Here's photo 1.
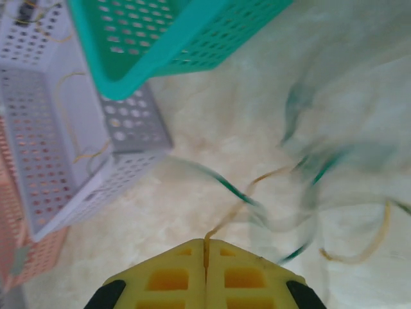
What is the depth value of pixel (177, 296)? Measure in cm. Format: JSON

{"value_cm": 5.9}

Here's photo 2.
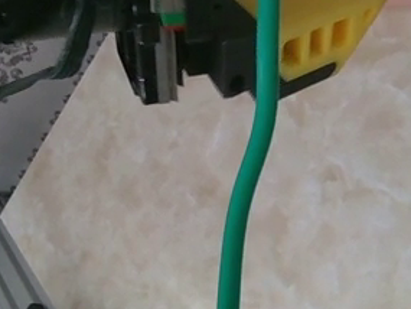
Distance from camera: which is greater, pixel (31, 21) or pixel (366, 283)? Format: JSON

{"value": "pixel (366, 283)"}

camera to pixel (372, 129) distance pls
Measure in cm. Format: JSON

{"value_cm": 39.9}

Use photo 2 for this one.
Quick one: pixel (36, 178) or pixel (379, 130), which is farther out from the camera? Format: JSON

{"value": "pixel (36, 178)"}

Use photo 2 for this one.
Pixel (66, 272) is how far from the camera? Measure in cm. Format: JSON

{"value_cm": 57.2}

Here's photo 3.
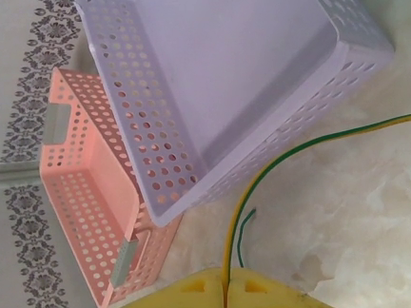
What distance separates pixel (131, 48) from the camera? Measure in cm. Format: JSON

{"value_cm": 46.9}

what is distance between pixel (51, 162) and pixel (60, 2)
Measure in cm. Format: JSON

{"value_cm": 26.0}

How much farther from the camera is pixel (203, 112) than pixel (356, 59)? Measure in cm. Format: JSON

{"value_cm": 20.0}

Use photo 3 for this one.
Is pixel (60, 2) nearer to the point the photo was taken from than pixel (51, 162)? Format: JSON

{"value": true}

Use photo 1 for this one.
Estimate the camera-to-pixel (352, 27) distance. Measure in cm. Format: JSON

{"value_cm": 17.4}

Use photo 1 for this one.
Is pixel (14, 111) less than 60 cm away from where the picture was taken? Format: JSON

{"value": true}

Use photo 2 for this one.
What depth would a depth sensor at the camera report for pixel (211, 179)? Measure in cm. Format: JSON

{"value_cm": 48.5}

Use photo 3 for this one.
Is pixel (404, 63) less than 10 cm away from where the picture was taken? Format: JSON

{"value": false}

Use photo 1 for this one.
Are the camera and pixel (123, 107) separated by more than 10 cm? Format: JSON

{"value": true}

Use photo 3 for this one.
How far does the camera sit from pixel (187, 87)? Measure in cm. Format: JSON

{"value_cm": 43.6}

